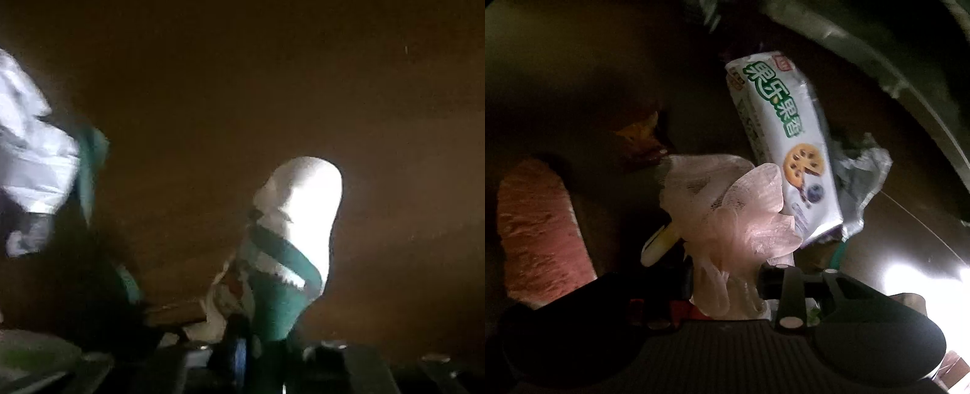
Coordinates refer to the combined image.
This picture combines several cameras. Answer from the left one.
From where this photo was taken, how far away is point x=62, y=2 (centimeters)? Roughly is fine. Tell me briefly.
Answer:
In this image, the depth of point x=62, y=2 is roughly 26 centimeters.
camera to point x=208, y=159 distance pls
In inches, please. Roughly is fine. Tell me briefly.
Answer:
Point x=208, y=159 sits 10 inches from the camera.
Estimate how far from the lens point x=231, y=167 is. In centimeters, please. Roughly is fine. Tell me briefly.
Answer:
Point x=231, y=167 has a depth from the camera of 24 centimeters.
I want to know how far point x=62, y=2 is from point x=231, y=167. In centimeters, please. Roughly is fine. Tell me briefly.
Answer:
Straight-line distance, point x=62, y=2 to point x=231, y=167: 15 centimeters.
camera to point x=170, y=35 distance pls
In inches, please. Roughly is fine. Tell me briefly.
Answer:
The z-distance from the camera to point x=170, y=35 is 10 inches.
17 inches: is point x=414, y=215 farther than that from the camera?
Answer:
no
